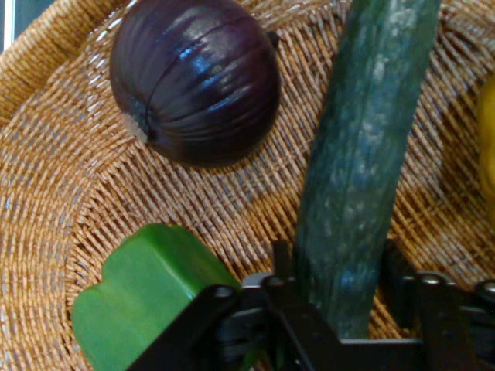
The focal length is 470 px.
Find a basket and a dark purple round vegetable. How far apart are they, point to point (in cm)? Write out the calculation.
Basket: at (81, 185), depth ≈ 27.1 cm
Dark purple round vegetable: at (195, 76), depth ≈ 17.8 cm
Offset across the image ≈ 8.6 cm
Depth offset = 27.1 - 17.8 = 9.3 cm
Distance = sqrt(offset across the image^2 + depth offset^2) = sqrt(8.6^2 + 9.3^2) = 12.7 cm
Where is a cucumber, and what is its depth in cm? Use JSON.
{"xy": [380, 65], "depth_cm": 16.0}
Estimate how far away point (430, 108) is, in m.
0.22
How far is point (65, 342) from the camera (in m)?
0.27
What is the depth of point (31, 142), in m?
0.25
